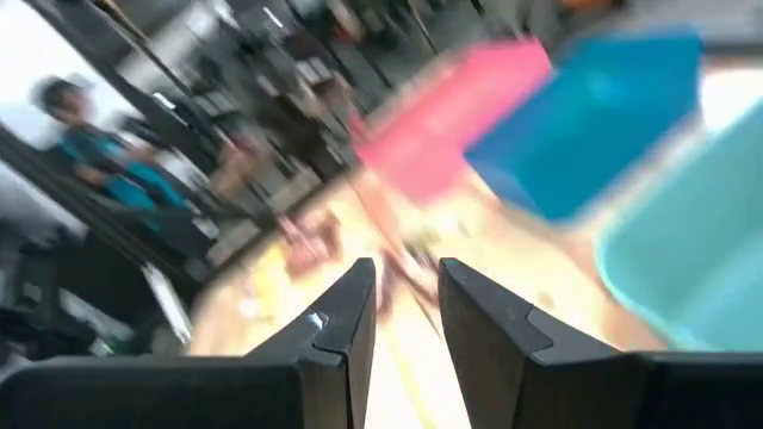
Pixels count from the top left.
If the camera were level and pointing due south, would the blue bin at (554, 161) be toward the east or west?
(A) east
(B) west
B
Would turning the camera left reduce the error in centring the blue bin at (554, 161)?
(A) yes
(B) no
B
